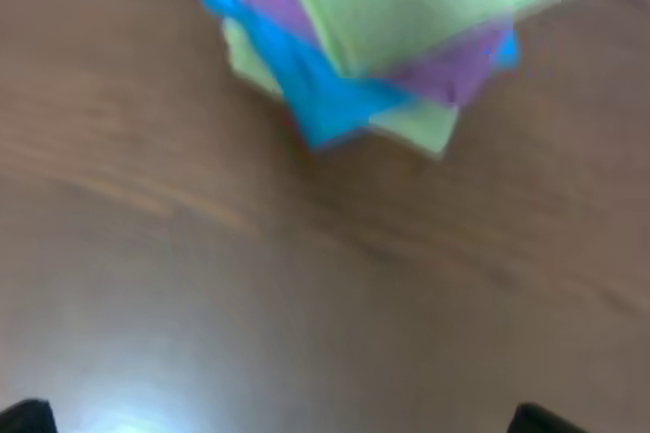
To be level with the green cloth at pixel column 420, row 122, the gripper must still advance 25.4 centimetres.
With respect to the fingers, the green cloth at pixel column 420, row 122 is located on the right.
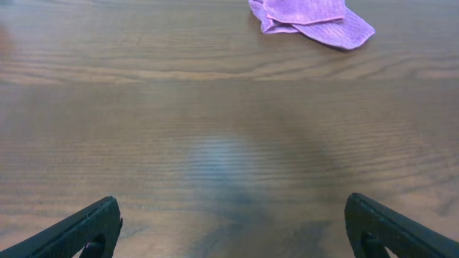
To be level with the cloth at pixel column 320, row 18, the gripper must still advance 32.4 centimetres.
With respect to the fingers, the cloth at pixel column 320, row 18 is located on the right.
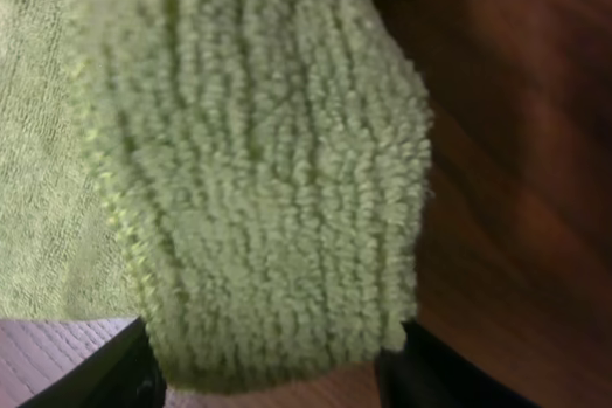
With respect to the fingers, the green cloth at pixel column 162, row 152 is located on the left.
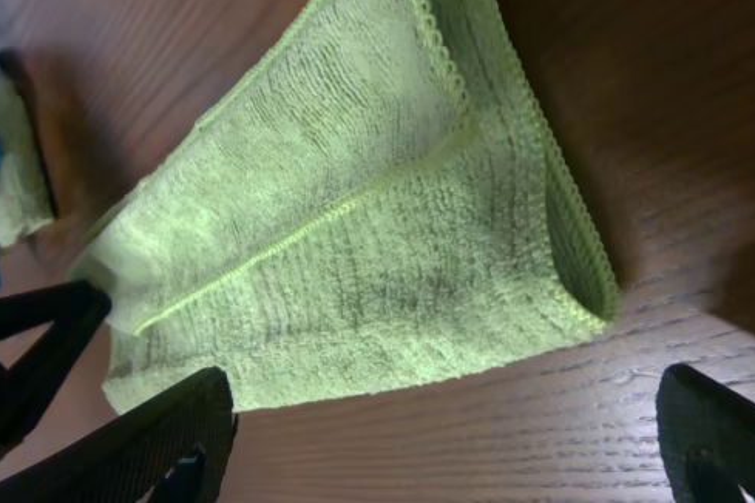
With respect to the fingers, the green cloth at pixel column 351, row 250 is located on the left.
